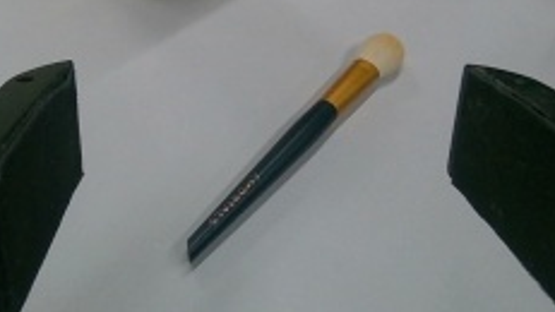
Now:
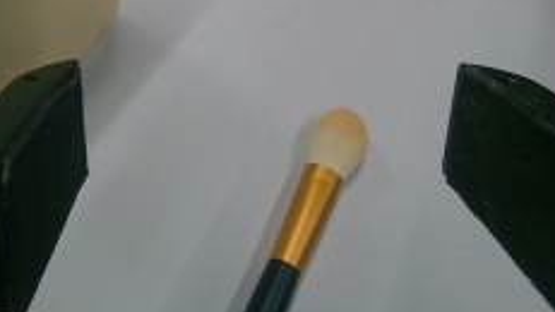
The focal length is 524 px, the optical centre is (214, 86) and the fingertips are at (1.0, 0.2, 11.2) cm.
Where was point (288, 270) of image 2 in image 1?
[329, 108]
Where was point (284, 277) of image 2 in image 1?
[325, 111]
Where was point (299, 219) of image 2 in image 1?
[344, 82]
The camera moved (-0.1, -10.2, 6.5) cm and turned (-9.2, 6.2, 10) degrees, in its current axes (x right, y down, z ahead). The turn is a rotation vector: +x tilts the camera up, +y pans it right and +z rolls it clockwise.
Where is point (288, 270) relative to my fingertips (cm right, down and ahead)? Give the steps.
Same point in image 1: (329, 108)
Lens distortion: small
Without the rotation = (329, 108) rotated by (9.2, -6.2, -10) degrees = (266, 9)
Disparity in y = 9 - 270 = -261 px
Pixels from centre = 9 - 86 = -77 px
Depth = (focal length * move down - pixels from centre * move ahead) / disparity = (524 * (-10.2) - (-77) * 6.5) / (-261) = (-5344.8 - (-500.5)) / (-261) = -4844.3 / (-261) = 18.6 cm
Right of the camera = (x - centre x) * depth / focal length = (288 - 214) * 18.6 / 524 = 2.6 cm
Down from the camera = (y - centre y) * depth / focal length = (270 - 86) * 18.6 / 524 = 6.5 cm
From the fingertips = (right, down, depth) - fingertips = (2.6, 6.5, 18.6) - (1.0, 0.2, 11.2) = (1.6, 6.3, 7.4) cm
Between the fingers? no
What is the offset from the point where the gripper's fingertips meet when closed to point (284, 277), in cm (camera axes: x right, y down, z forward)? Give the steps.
Same point in image 1: (325, 111)
Lens distortion: small
Without the rotation = (325, 111) rotated by (9.2, -6.2, -10) degrees = (263, 13)
Disparity in y = 13 - 277 = -264 px
Pixels from centre = 13 - 86 = -73 px
Depth = (focal length * move down - pixels from centre * move ahead) / disparity = (524 * (-10.2) - (-73) * 6.5) / (-264) = (-5344.8 - (-474.5)) / (-264) = -4870.3 / (-264) = 18.4 cm
Right of the camera = (x - centre x) * depth / focal length = (284 - 214) * 18.4 / 524 = 2.5 cm
Down from the camera = (y - centre y) * depth / focal length = (277 - 86) * 18.4 / 524 = 6.7 cm
From the fingertips = (right, down, depth) - fingertips = (2.5, 6.7, 18.4) - (1.0, 0.2, 11.2) = (1.5, 6.5, 7.2) cm
Between the fingers? no
